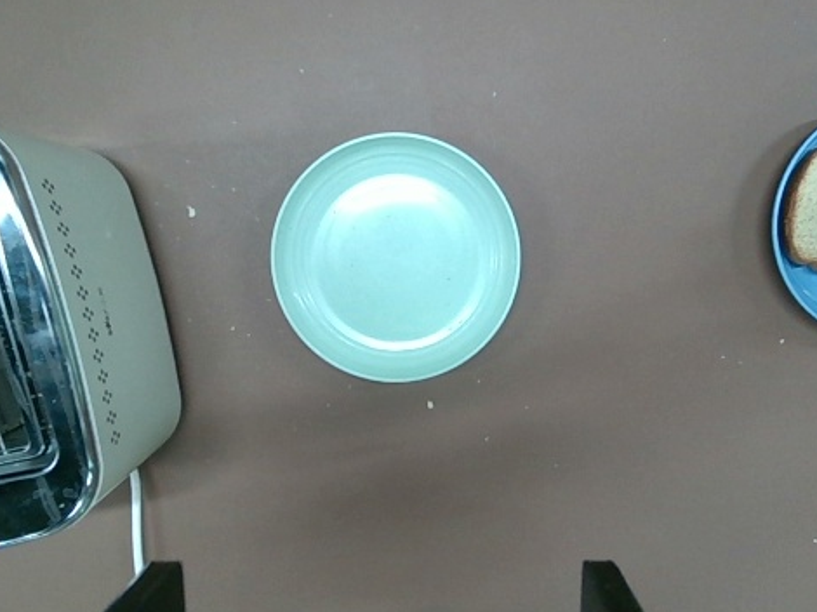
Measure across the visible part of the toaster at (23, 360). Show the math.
True span ≈ 23.8 cm
Edges: (23, 136), (23, 541)
Apparent span = 541 - 136 = 405 px
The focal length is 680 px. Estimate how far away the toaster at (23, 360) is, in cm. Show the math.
Distance = focal length * true span / apparent span = 680 * 23.8 / 405 = 40.0 cm
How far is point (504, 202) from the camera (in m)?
0.535
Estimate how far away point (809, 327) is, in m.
0.586
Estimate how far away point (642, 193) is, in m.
0.564
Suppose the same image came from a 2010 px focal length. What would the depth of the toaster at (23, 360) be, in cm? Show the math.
Distance = focal length * true span / apparent span = 2010 * 23.8 / 405 = 118.1 cm
